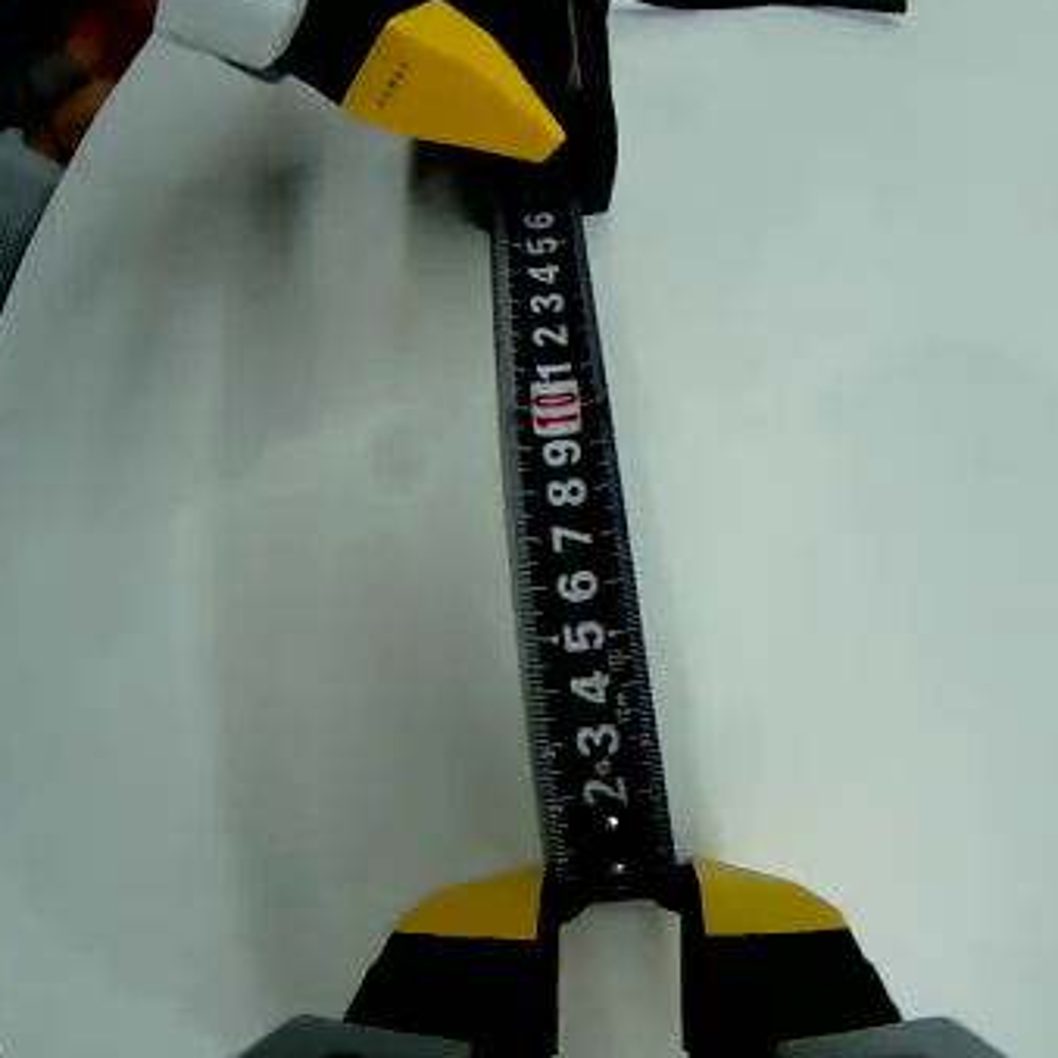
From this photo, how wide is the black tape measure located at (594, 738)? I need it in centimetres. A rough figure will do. about 2 centimetres
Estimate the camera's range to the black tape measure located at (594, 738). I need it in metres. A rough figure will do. about 0.12 metres
